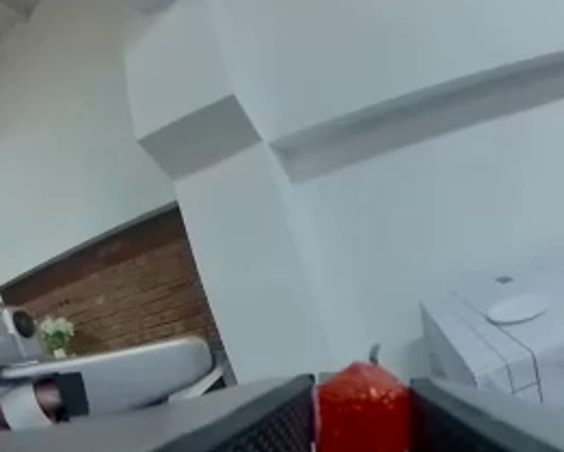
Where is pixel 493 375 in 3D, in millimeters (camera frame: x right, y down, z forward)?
(359, 273, 469)

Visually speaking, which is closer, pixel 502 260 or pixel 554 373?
pixel 554 373

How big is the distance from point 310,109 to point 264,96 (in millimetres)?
184

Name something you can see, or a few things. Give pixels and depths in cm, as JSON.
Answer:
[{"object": "strawberry", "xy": [364, 420], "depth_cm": 9.6}, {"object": "plate", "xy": [515, 306], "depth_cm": 63.4}]

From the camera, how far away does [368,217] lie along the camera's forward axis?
1202mm

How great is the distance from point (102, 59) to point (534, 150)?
199.2 cm

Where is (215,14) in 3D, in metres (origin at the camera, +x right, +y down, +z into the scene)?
(-0.278, -0.772, 1.104)

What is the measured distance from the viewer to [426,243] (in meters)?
1.132

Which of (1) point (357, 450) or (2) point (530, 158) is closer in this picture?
(1) point (357, 450)

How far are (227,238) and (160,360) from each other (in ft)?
3.403

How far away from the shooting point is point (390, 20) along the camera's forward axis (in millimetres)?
1024

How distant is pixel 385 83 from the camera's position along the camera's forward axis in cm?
103.1

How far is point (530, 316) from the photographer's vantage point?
557 mm

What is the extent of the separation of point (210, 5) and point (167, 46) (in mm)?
218

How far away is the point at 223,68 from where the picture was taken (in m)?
1.048

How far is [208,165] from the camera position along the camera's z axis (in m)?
1.216

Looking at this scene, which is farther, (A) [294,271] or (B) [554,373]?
(A) [294,271]

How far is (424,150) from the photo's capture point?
1.131 meters
